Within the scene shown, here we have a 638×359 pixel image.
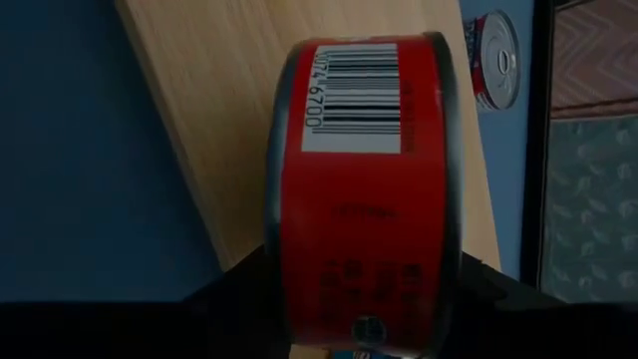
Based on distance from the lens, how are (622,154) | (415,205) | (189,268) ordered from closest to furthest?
1. (415,205)
2. (189,268)
3. (622,154)

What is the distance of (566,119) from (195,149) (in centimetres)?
177.6

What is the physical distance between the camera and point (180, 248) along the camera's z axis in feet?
0.46

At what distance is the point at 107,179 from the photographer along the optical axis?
123 millimetres

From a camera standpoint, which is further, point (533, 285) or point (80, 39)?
point (533, 285)

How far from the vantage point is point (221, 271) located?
0.15 metres

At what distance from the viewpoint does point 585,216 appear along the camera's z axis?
4.680 ft

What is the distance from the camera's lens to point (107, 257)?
12.3 centimetres

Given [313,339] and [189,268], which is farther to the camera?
[189,268]

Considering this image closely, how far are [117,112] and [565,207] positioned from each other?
1.81 metres

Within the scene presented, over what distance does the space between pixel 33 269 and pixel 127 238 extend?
0.094 feet

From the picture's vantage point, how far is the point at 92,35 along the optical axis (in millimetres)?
119

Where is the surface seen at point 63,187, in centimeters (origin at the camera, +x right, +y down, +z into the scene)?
(-9.2, 0.2, 11.4)

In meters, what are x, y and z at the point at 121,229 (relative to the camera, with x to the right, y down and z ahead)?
(-0.078, 0.019, 0.126)

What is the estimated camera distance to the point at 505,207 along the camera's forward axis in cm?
37.0

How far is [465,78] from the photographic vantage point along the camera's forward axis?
21.3 cm

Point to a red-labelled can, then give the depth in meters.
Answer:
(364, 189), 0.064 meters
